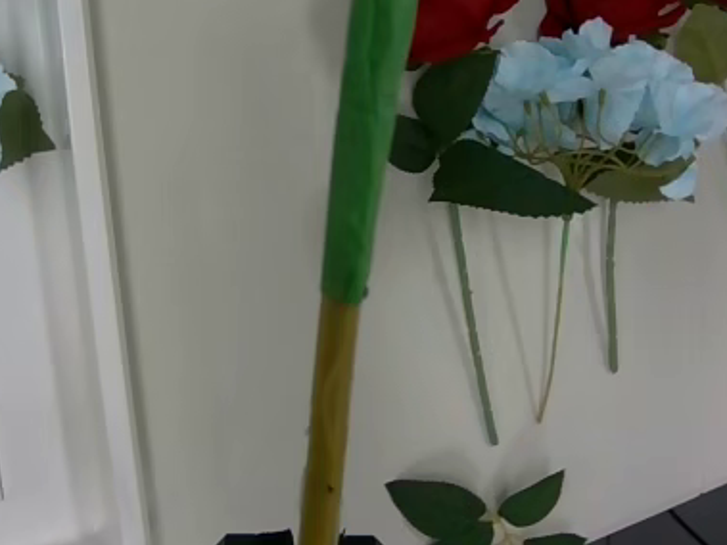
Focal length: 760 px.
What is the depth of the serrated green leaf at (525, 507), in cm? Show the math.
Physical size ≈ 4.4 cm
Endpoints: (504, 519), (561, 490)
Size in the image = √((561 − 504)² + (519 − 490)²) = 64 px
Distance = focal length × physical size / size in the image = 760 × 4.4 / 64 = 52.3 cm
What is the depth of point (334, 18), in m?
0.452
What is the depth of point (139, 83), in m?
0.413
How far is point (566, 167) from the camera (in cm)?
46.9
